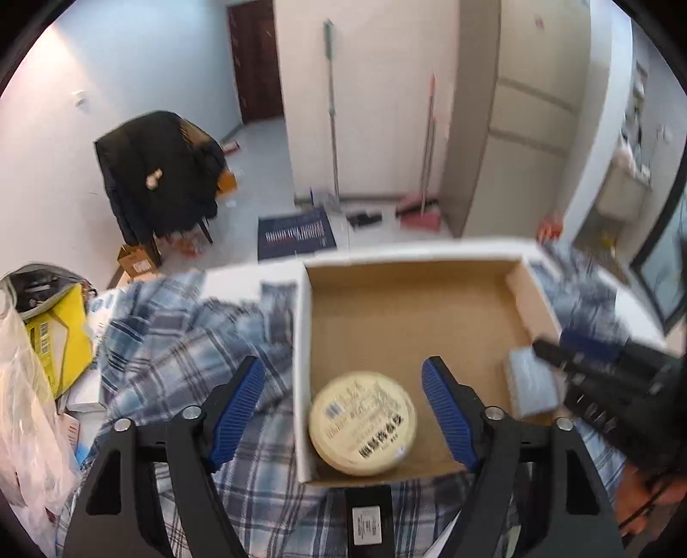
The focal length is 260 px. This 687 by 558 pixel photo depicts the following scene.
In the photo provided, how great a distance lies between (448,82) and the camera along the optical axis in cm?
100.7

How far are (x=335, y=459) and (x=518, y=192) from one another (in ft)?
4.56

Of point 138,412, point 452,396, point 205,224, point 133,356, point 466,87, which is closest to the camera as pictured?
point 452,396

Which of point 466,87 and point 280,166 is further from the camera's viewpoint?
point 280,166

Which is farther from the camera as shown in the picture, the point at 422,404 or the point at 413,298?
the point at 413,298

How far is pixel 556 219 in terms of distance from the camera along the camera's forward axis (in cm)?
123.4

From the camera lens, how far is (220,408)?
0.07 metres

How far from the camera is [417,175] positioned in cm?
147.7

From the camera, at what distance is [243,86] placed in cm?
284.3

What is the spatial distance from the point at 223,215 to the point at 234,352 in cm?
173.4

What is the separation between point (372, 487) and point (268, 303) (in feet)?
0.65

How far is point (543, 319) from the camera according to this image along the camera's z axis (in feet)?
0.69

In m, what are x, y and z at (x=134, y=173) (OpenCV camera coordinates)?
(-0.958, -0.534, 0.837)

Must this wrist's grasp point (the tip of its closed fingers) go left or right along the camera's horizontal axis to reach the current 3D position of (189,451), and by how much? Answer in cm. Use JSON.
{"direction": "left", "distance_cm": 3.9}

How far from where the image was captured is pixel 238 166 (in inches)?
87.50

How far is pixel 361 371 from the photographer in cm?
21.8

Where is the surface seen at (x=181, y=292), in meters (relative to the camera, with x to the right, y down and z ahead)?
(-0.196, 0.004, 0.277)

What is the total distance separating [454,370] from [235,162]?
9.059ft

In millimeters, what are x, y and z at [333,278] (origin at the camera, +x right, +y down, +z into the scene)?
(-10, -11, 253)

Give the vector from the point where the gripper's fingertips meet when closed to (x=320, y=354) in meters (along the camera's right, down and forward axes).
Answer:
(-0.019, 0.022, 0.096)

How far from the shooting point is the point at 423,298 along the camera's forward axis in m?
0.26

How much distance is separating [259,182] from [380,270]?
203.3 cm

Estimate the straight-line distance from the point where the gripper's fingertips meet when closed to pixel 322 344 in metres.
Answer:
0.10

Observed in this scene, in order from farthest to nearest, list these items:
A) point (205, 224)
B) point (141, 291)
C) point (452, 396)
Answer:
point (205, 224) > point (141, 291) > point (452, 396)

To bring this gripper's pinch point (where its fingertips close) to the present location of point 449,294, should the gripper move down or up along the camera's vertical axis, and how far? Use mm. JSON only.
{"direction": "up", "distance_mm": 30}

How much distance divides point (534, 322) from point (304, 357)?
232mm

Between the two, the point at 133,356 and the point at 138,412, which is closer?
the point at 138,412
